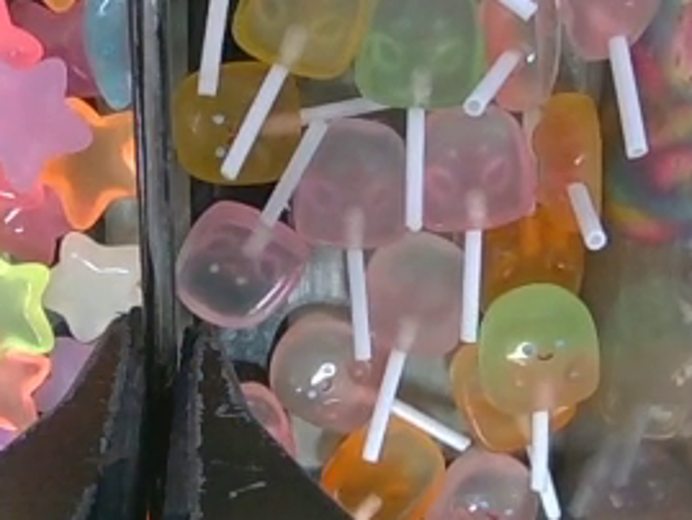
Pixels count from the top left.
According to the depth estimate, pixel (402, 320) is 18.0 centimeters from the camera.
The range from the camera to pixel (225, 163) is 16.1 centimeters.
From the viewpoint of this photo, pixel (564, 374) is 18.6 centimeters away.
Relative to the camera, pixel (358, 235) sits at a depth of 17.2 centimeters.
